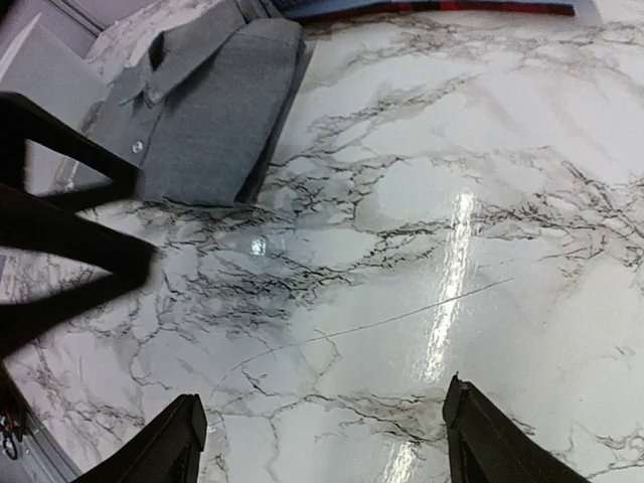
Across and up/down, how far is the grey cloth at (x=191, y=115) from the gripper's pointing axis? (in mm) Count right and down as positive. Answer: [-104, -64]
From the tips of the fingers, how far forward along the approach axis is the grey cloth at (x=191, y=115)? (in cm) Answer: 22.8
